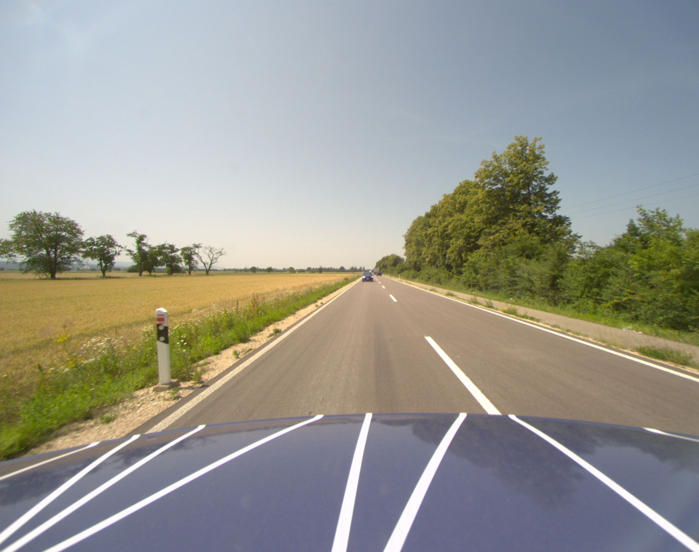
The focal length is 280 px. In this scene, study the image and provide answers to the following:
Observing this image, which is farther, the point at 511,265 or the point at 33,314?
the point at 511,265

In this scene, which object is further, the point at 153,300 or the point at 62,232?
the point at 62,232

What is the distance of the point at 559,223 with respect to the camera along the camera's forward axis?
24.1 meters

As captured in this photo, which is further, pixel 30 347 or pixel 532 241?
pixel 532 241

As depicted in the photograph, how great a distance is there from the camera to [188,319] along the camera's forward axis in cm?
1143

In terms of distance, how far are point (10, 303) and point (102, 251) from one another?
7204 centimetres

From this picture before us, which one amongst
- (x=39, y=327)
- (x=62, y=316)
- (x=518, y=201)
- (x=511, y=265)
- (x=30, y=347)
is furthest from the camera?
(x=518, y=201)

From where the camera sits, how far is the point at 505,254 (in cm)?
1955

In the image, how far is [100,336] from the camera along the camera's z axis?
8.96 m

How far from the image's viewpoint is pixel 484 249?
83.7ft

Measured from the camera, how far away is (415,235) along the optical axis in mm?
65416

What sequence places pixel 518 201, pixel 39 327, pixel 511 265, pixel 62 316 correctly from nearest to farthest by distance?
pixel 39 327, pixel 62 316, pixel 511 265, pixel 518 201

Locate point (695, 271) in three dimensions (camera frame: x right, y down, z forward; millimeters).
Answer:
(9489, -107, 6896)

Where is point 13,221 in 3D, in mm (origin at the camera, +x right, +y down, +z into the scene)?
(-67518, -11069, 61780)

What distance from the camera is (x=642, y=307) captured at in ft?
28.7

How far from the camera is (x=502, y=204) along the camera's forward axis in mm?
24444

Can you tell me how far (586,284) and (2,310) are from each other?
27.2 meters

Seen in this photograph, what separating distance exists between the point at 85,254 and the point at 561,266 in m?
89.5

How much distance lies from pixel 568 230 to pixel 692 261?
17980 millimetres

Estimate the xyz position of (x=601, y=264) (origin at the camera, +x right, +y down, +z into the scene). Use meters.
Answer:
(10.64, -0.48, 10.88)

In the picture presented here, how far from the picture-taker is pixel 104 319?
11.5 m

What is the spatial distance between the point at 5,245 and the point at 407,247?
8882 cm

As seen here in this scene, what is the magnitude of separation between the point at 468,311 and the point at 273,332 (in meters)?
7.68
